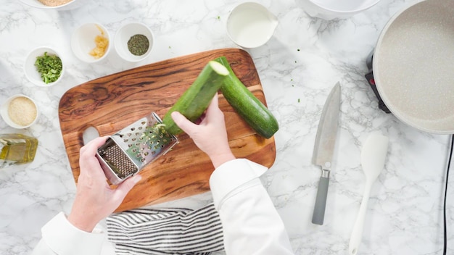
Estimate the true distance between the white ceramic bowl @ (34, 69) and the small bowl of orange spice @ (91, 43).
Answer:
~138 millimetres
Estimate depth: the green zucchini @ (247, 103).
Answer:
~1020 millimetres
Quick check: how far is the spot at pixel (436, 14) from the chef's knife @ (326, 148)?
Answer:
~380 millimetres
